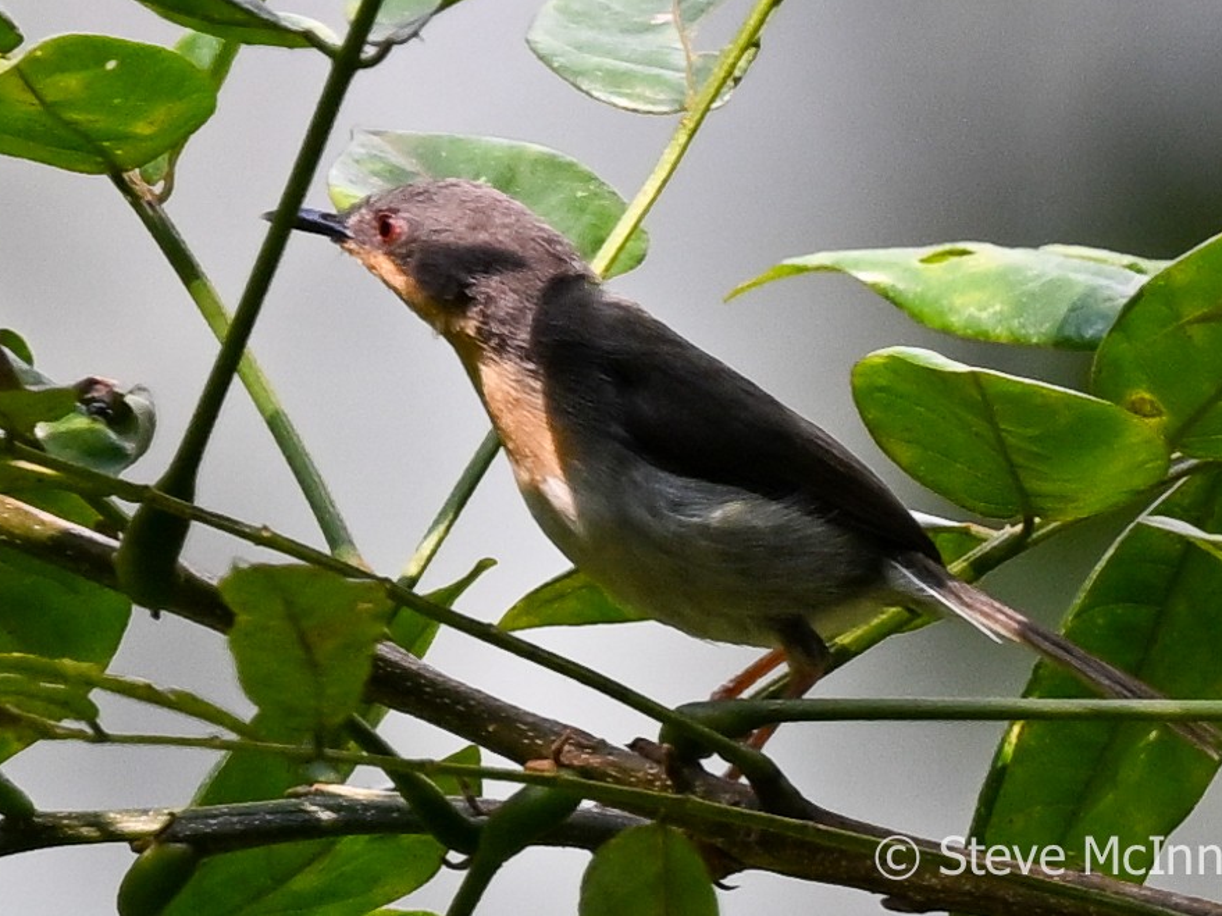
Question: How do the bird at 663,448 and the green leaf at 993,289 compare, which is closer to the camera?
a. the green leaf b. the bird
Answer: a

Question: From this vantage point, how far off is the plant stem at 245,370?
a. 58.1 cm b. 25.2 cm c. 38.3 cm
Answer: b

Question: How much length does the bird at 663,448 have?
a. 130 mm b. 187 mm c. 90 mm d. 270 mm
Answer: a

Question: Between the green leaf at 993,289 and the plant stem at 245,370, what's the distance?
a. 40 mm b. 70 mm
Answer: b

